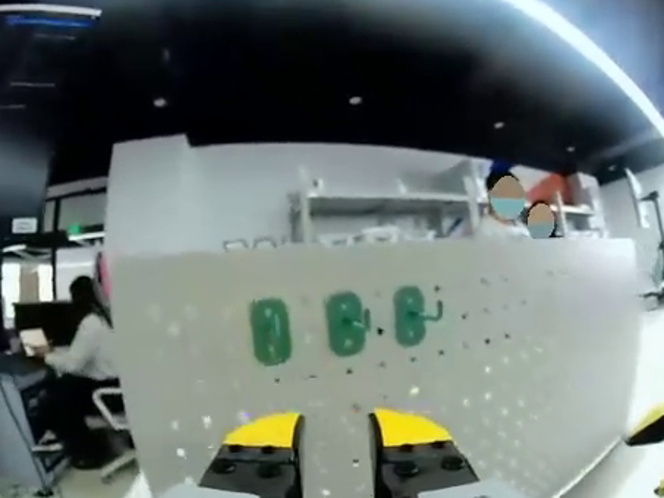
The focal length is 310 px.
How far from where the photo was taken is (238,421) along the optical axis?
0.601 feet

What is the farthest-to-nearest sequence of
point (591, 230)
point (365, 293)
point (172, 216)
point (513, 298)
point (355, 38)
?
point (591, 230) → point (172, 216) → point (355, 38) → point (513, 298) → point (365, 293)

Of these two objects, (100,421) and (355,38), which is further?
(355,38)

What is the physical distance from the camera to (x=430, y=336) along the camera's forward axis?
0.226 m

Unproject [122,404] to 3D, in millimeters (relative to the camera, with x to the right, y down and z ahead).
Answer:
(-1167, 843, 1275)

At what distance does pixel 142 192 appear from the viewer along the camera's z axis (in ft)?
7.646

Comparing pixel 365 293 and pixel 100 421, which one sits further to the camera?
pixel 100 421

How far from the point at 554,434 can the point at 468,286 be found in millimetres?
243

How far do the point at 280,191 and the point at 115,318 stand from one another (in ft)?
8.735

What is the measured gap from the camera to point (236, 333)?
193 mm

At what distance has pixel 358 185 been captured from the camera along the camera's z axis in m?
2.918

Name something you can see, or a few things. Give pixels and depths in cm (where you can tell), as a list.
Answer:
- small dark hook (439, 312): 23.1 cm
- upright white pegboard (516, 349): 24.8 cm
- seated person (84, 349)

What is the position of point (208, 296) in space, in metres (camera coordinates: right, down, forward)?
(-0.081, 0.031, 0.192)

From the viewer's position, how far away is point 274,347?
0.649 feet

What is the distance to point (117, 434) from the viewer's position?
3.932 ft

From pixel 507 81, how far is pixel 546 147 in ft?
4.796

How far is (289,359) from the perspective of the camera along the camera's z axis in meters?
0.199

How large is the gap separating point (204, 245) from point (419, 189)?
215.8cm
